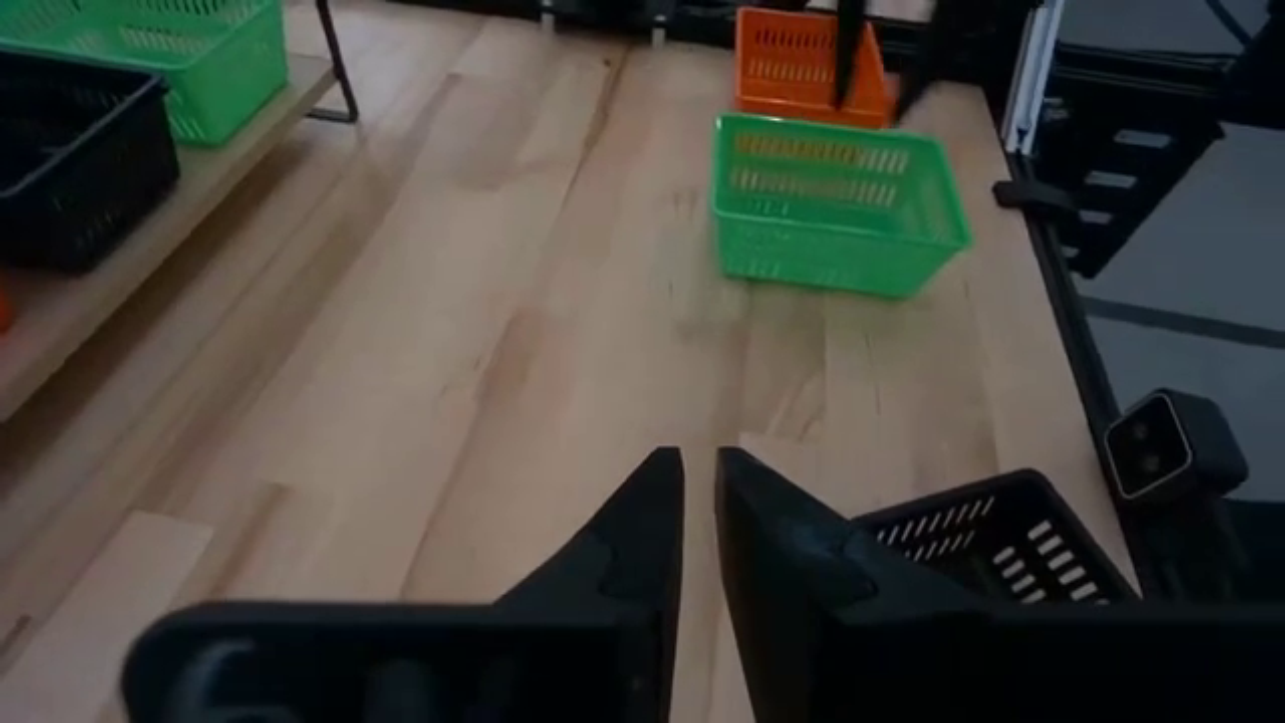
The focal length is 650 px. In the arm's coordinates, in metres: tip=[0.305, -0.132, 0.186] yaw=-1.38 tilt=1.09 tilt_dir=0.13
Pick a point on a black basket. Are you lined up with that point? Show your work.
Black basket: pixel (87, 143)
Spot straight below the gripper: below the image
Gap right in the image ~ -0.265 m
Gap up in the image ~ 0.221 m
Image right, in the arm's axes = (cos(yaw), sin(yaw)) = (cos(-1.38), sin(-1.38)) = (0.190, -0.982)
Image up, in the arm's axes = (-sin(yaw), cos(yaw)) = (0.982, 0.190)
Move = gap right * image right + gap up * image up = -0.265 * (0.190, -0.982) + 0.221 * (0.982, 0.190) = (0.167, 0.302) m
New position = tip + move = (0.305, -0.132) + (0.167, 0.302) = (0.472, 0.170) m
Length of the move = sqrt(0.167**2 + 0.302**2) = 0.345 m
Lined up (within 0.02 m)? 0.345 >= 0.02, so no
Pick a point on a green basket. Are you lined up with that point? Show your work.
Green basket: pixel (836, 197)
Spot straight below the gripper: below the image
Gap right in the image ~ 0.144 m
Gap up in the image ~ 0.349 m
Image right, in the arm's axes = (cos(yaw), sin(yaw)) = (cos(-1.38), sin(-1.38)) = (0.190, -0.982)
Image up, in the arm's axes = (-sin(yaw), cos(yaw)) = (0.982, 0.190)
Move = gap right * image right + gap up * image up = 0.144 * (0.190, -0.982) + 0.349 * (0.982, 0.190) = (0.370, -0.075) m
New position = tip + move = (0.305, -0.132) + (0.370, -0.075) = (0.675, -0.207) m
Length of the move = sqrt(0.370**2 + (-0.075)**2) = 0.378 m
Lined up (within 0.02 m)? 0.378 >= 0.02, so no
